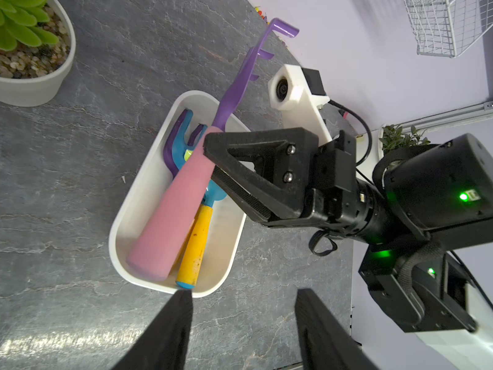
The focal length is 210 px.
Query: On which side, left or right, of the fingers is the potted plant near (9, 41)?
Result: Going by the photo, left.
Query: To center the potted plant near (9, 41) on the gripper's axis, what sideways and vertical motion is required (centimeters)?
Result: It's 16.3 cm to the left and 10.5 cm up.
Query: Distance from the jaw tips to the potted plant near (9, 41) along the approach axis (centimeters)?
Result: I'd say 11.0 cm.
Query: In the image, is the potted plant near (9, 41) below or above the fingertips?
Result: The potted plant near (9, 41) appears above the fingertips in the image.
